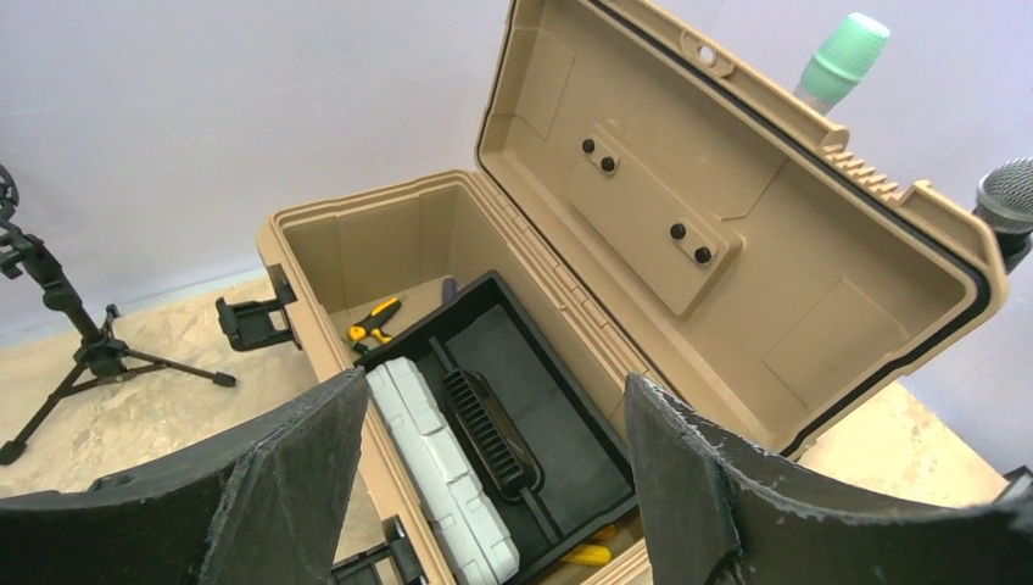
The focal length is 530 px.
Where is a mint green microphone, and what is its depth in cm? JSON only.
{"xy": [844, 57], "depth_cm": 42.1}
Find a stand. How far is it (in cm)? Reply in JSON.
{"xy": [101, 352], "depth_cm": 51.1}
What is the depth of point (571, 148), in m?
0.52
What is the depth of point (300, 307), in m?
0.45
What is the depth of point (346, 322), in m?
0.64
